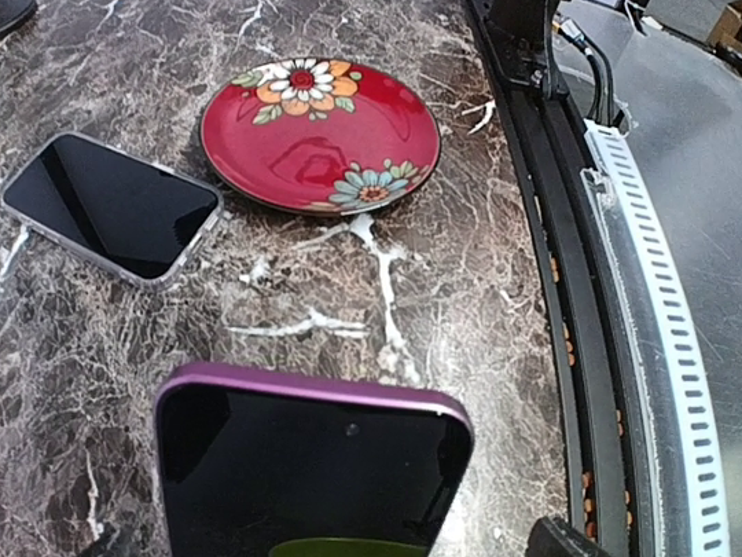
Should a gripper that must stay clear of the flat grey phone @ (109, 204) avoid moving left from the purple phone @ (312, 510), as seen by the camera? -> Yes
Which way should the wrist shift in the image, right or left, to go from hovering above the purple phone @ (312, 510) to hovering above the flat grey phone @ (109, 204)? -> Left
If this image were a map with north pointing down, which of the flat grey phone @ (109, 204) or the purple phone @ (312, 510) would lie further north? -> The purple phone
